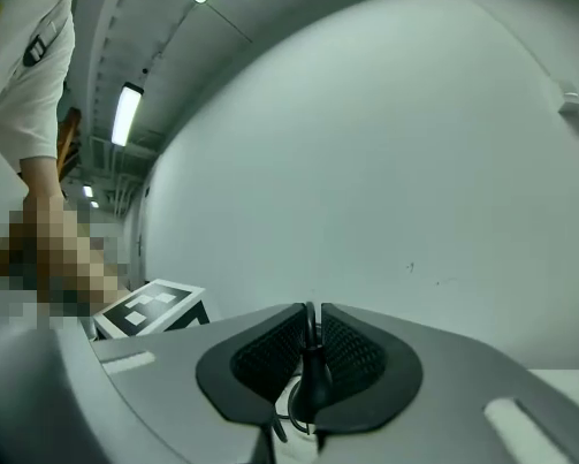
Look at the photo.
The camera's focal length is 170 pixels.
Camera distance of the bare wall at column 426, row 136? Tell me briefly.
Roughly 28.9 cm.

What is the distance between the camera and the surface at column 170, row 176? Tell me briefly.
Approximately 132.0 cm.

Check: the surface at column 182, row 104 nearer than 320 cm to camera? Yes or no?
Yes

